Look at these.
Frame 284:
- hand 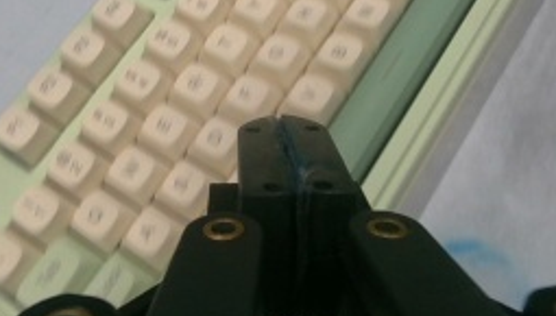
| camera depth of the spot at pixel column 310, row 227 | 86 mm |
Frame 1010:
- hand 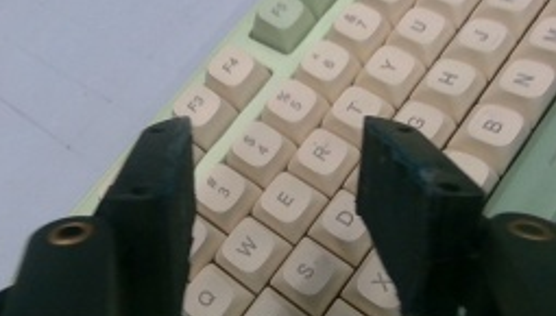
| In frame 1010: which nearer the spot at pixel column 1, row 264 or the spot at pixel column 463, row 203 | The spot at pixel column 463, row 203 |
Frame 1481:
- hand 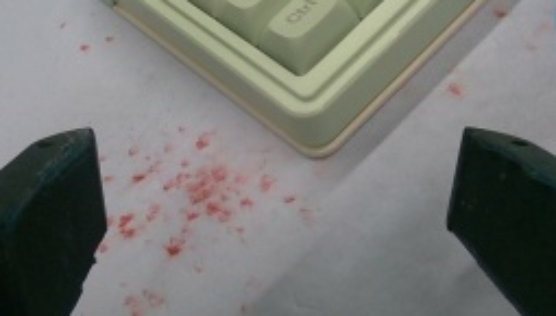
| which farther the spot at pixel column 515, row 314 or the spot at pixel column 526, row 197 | The spot at pixel column 515, row 314 |
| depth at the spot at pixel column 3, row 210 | 70 mm |
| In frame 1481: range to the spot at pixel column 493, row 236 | 97 mm |
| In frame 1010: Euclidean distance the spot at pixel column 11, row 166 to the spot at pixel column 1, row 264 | 68 mm |
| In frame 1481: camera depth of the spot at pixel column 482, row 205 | 101 mm |
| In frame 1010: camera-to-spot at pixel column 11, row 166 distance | 243 mm |
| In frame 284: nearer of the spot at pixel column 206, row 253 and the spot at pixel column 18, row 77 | The spot at pixel column 206, row 253 |
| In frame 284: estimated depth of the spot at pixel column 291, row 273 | 88 mm |
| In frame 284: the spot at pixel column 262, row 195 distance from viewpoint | 87 mm |
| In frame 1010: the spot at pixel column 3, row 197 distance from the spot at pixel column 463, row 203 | 220 mm |
